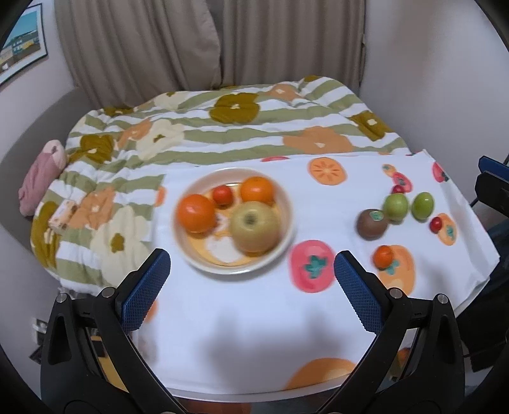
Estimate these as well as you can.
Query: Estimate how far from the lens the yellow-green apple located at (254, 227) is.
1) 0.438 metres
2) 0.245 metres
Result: 2)
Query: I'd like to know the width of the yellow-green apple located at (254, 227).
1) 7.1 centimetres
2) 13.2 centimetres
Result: 1)
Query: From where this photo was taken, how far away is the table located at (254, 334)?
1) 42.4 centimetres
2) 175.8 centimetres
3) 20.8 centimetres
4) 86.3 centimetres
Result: 3)
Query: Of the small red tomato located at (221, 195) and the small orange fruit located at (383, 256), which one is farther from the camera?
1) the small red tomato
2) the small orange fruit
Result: 1)
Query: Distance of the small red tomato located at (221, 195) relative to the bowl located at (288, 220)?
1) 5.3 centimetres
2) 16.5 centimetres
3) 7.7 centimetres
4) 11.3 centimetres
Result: 4)
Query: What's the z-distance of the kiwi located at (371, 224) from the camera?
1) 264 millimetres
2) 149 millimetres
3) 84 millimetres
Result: 1)
